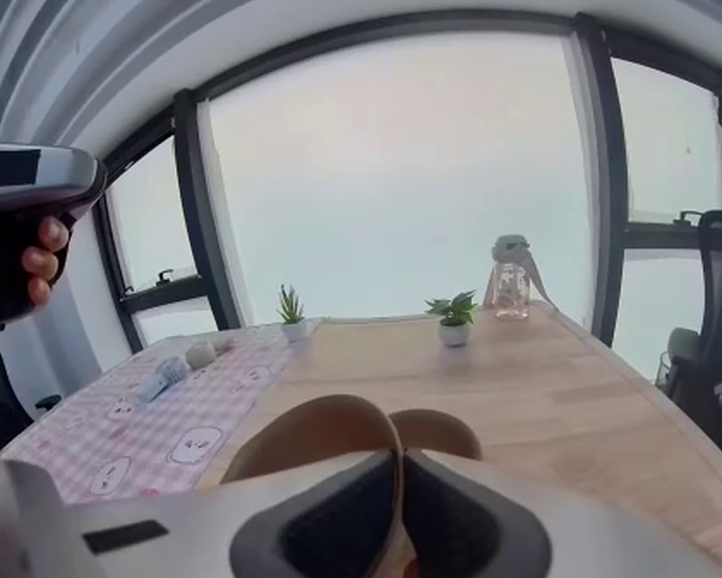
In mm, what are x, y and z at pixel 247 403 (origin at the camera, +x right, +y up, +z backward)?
(-196, -187, -399)

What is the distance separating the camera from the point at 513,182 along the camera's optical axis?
32.47 inches

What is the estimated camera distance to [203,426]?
0.35 m

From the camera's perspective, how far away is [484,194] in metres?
0.86

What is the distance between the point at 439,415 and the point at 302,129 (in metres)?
1.12

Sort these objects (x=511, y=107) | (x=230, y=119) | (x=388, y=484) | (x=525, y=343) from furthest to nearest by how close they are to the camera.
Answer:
(x=230, y=119) → (x=511, y=107) → (x=525, y=343) → (x=388, y=484)

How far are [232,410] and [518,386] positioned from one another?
44.7cm

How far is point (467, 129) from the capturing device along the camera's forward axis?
0.83m

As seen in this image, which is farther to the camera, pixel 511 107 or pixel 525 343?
pixel 511 107

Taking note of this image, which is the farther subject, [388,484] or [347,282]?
[347,282]

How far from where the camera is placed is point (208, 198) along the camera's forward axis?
3.690 feet

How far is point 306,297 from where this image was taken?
1144mm

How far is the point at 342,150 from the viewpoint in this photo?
959mm

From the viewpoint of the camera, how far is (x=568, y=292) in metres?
0.85

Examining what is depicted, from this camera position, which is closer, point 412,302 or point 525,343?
point 525,343

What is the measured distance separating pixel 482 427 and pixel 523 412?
0.06 metres

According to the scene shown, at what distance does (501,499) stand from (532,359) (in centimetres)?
38.6

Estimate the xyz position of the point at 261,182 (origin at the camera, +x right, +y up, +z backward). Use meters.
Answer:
(-0.429, 0.457, -1.075)

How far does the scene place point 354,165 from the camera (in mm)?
960

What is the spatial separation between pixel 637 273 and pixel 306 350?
1.29 meters

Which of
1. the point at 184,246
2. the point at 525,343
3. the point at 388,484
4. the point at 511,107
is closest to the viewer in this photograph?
the point at 388,484

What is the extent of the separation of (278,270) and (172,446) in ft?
2.94

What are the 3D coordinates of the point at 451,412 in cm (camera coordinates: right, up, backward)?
(11.1, -15.4, -28.5)
